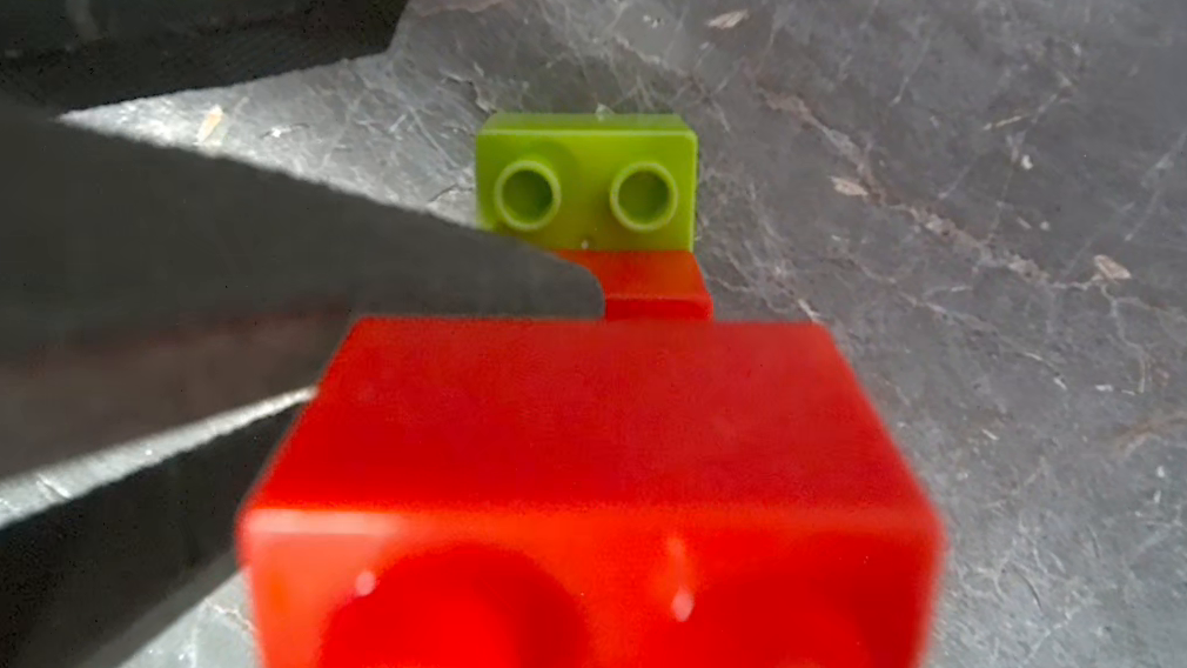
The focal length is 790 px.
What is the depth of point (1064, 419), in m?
0.142
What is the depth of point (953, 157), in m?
0.132
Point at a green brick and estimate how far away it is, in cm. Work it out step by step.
Location: (579, 184)
Opposite edges: (476, 182), (695, 182)
Apparent size = 695 − 476 = 219 px
Real size ≈ 3.1 cm
Distance = focal length × real size / apparent size = 790 × 3.1 / 219 = 11.2 cm
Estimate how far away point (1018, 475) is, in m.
0.145
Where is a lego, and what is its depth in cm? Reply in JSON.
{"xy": [665, 276], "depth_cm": 10.5}
